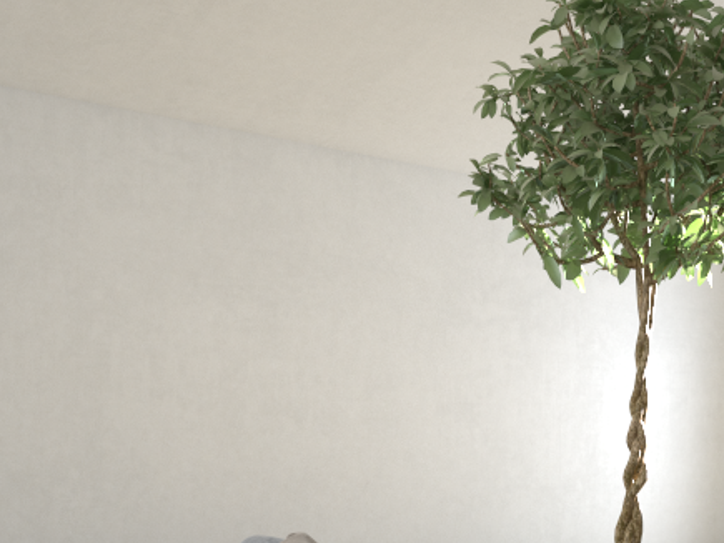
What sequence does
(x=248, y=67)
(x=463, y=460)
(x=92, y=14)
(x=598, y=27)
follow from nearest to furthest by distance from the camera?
(x=598, y=27)
(x=92, y=14)
(x=248, y=67)
(x=463, y=460)

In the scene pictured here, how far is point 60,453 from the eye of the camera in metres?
8.83

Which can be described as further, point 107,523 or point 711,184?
point 107,523

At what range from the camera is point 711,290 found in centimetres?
1190

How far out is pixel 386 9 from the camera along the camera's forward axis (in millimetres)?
8586

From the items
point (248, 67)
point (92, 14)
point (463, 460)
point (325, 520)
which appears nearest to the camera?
point (92, 14)

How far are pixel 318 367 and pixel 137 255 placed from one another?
1.44 m

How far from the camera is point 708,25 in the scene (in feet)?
10.5

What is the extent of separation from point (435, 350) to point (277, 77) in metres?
2.34

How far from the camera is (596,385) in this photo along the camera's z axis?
440 inches

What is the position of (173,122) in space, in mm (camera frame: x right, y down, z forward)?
(-1136, -893, 9366)

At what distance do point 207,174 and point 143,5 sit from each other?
4.79 feet

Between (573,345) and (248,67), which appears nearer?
(248,67)

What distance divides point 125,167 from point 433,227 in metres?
2.29

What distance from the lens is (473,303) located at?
34.6 feet

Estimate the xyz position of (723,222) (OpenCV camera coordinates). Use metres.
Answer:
(0.75, -0.10, 3.05)

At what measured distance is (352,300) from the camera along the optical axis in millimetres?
9998

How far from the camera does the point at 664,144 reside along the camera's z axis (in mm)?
2845

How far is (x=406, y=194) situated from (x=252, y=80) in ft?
5.39

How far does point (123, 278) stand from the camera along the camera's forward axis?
29.9ft

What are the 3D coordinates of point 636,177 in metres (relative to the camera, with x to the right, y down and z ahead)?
(0.56, -0.19, 3.03)

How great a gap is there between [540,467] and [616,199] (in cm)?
798

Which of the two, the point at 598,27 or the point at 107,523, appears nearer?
the point at 598,27
